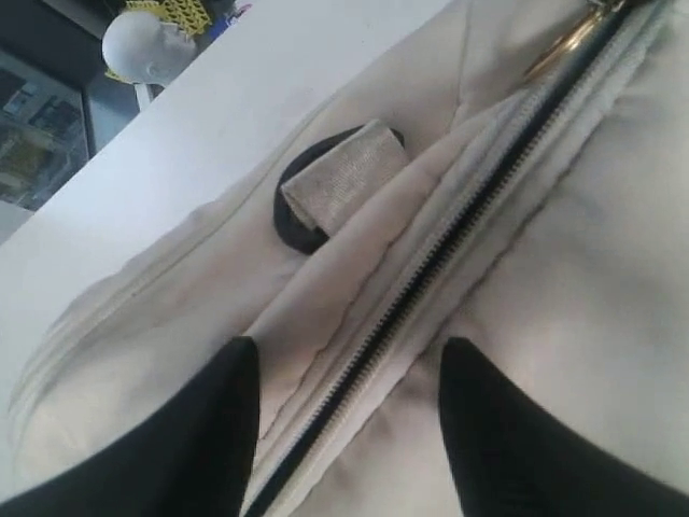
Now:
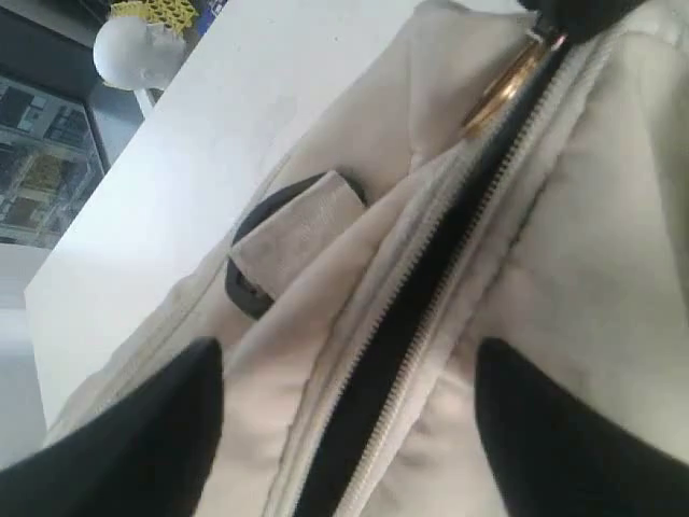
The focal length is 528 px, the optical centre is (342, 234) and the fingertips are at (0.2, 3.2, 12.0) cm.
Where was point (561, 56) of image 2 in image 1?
[623, 16]
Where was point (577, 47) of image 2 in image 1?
[639, 9]
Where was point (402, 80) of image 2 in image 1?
[460, 32]
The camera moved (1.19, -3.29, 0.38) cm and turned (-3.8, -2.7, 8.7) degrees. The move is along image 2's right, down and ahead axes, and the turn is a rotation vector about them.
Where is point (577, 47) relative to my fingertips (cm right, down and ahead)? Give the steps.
Same point in image 1: (639, 9)
Lens distortion: small
Without the rotation = (639, 9) rotated by (3.8, 2.7, -8.7) degrees = (641, -88)
Parallax in y = -88 - 47 = -135 px
Pixels from centre = -88 - 234 = -322 px
Depth = (focal length * move down - pixels from centre * move ahead) / parallax = (528 * (-3.29) - (-322) * 0.38) / (-135) = (-1737.12 - (-122.36)) / (-135) = -1614.76 / (-135) = 12.0 cm
Right of the camera = (x - centre x) * depth / focal length = (577 - 342) * 12.0 / 528 = 5.3 cm
Down from the camera = (y - centre y) * depth / focal length = (47 - 234) * 12.0 / 528 = -4.2 cm
Offset = (right, down, depth) - fingertips = (5.3, -4.2, 12.0) - (0.2, 3.2, 12.0) = (5.1, -7.4, 0.0) cm
Between the fingers? no
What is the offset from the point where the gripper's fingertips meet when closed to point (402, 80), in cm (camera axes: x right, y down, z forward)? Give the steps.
Same point in image 1: (460, 32)
Lens distortion: small
Without the rotation = (460, 32) rotated by (3.8, 2.7, -8.7) degrees = (454, -30)
Parallax in y = -30 - 80 = -110 px
Pixels from centre = -30 - 234 = -264 px
Depth = (focal length * move down - pixels from centre * move ahead) / parallax = (528 * (-3.29) - (-264) * 0.38) / (-110) = (-1737.12 - (-100.32)) / (-110) = -1636.8 / (-110) = 14.9 cm
Right of the camera = (x - centre x) * depth / focal length = (402 - 342) * 14.9 / 528 = 1.7 cm
Down from the camera = (y - centre y) * depth / focal length = (80 - 234) * 14.9 / 528 = -4.3 cm
Offset = (right, down, depth) - fingertips = (1.7, -4.3, 14.9) - (0.2, 3.2, 12.0) = (1.5, -7.5, 2.9) cm
Between the fingers? no
